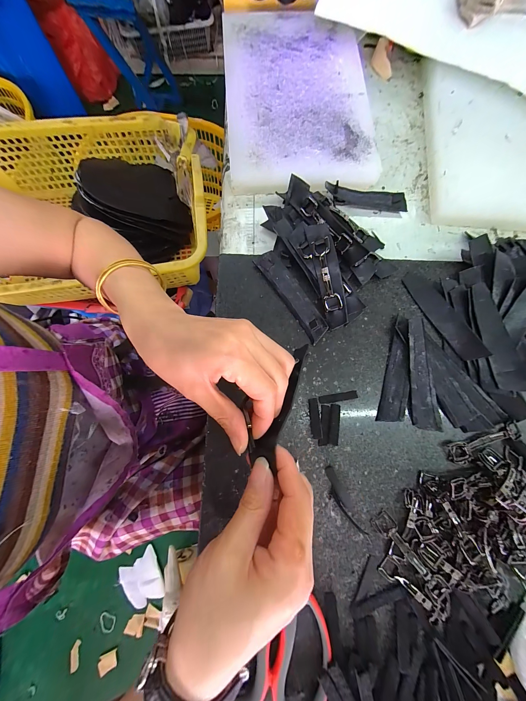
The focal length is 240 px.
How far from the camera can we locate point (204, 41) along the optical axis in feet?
4.204

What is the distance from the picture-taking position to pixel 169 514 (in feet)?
1.054

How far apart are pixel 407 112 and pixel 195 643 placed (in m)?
0.618

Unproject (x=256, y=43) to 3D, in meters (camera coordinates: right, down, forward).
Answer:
(-0.009, -0.447, 0.346)

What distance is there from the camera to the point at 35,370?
0.181 metres

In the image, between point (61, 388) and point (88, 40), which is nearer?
point (61, 388)

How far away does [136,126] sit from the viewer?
1.603ft

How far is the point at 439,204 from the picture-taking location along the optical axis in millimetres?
317

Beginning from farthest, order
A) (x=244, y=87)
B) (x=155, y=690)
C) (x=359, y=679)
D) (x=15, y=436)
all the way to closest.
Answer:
1. (x=244, y=87)
2. (x=359, y=679)
3. (x=15, y=436)
4. (x=155, y=690)

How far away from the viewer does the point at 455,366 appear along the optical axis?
256mm

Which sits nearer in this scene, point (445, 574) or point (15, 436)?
point (15, 436)

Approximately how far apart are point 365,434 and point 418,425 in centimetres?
5.6

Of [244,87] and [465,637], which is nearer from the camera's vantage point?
[465,637]

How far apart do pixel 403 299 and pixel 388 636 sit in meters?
0.324

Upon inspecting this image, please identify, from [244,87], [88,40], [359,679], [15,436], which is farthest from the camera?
[88,40]

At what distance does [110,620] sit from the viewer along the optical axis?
2.750ft

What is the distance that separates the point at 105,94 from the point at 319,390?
6.876 ft

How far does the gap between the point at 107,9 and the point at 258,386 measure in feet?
4.969

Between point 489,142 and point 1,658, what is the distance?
6.062 feet

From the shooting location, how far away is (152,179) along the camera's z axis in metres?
0.518

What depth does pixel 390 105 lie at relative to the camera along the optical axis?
366 mm

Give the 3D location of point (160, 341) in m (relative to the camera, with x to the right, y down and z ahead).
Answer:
(-0.067, -0.006, 0.154)

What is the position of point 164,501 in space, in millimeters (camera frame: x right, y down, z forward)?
(-133, 205, 321)
